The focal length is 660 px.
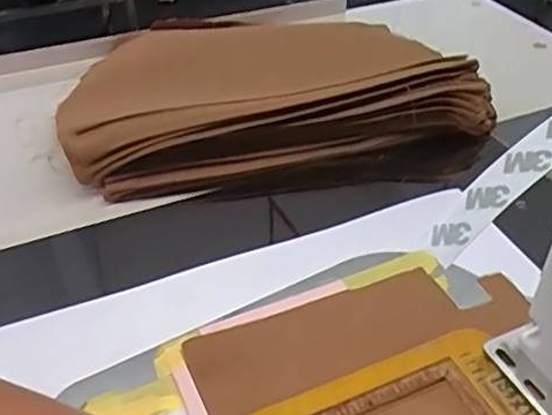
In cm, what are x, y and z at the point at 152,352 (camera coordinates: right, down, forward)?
(-7.8, 9.2, 41.9)

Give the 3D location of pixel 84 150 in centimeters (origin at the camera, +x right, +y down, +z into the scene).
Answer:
(-15.8, -4.7, 54.5)

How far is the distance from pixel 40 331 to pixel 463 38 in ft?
2.367

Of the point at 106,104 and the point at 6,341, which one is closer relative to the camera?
the point at 6,341

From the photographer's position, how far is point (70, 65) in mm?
730

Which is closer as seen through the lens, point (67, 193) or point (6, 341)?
point (6, 341)

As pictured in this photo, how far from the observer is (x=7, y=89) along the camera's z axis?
2.336ft

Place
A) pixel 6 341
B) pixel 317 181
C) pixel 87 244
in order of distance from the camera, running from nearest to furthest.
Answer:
pixel 6 341
pixel 87 244
pixel 317 181

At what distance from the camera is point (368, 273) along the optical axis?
47.4 cm

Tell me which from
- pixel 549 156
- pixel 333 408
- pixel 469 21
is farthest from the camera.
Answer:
pixel 469 21

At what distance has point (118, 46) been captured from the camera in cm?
74.9

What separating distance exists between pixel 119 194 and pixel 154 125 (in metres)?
0.066

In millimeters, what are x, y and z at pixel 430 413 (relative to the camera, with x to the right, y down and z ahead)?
(90, 120, 387)

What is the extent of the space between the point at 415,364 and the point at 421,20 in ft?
2.028

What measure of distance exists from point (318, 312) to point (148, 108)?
0.779 ft

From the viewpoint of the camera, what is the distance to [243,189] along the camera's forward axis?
58.0 centimetres

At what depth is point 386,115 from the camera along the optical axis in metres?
0.582

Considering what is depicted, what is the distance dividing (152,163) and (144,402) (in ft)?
0.732

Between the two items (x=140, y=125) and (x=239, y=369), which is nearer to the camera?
(x=239, y=369)

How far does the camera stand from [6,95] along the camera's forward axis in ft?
2.275

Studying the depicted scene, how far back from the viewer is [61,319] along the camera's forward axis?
1.471 feet

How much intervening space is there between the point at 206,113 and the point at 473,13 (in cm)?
53.6

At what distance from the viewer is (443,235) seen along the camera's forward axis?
0.678 ft
